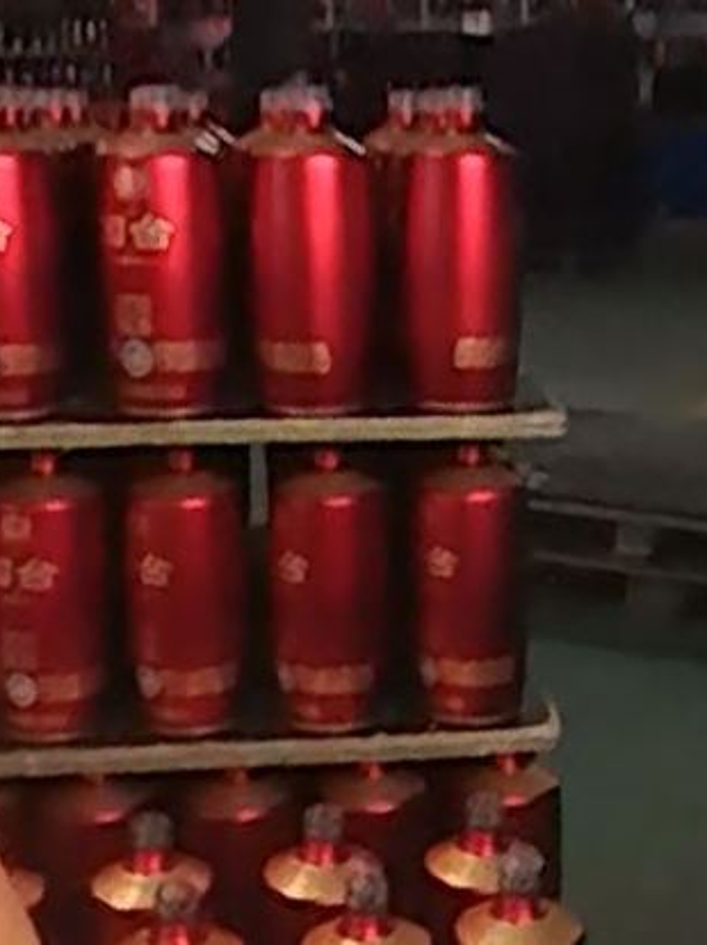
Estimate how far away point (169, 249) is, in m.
1.054
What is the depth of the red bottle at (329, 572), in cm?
114.9
